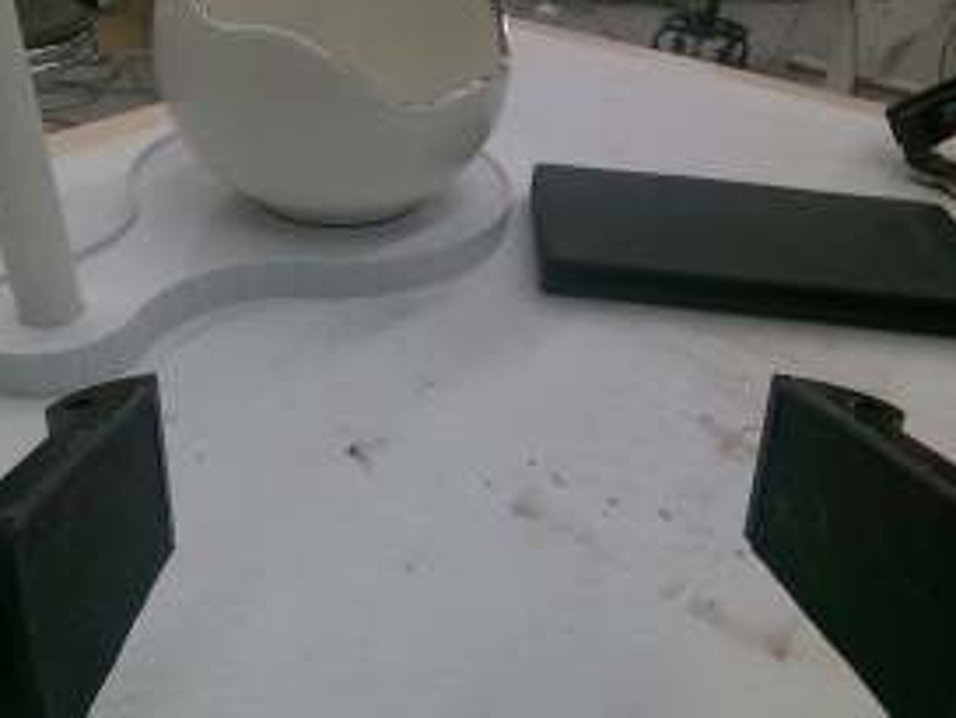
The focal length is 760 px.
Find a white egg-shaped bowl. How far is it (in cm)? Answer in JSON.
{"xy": [334, 85], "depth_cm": 24.1}
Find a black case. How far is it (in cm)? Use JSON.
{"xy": [684, 243], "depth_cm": 30.1}
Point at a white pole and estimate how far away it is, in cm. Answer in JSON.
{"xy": [1, 117], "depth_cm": 20.3}
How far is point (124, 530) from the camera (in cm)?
9.1
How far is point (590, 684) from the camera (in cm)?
17.0
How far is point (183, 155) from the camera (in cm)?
35.3
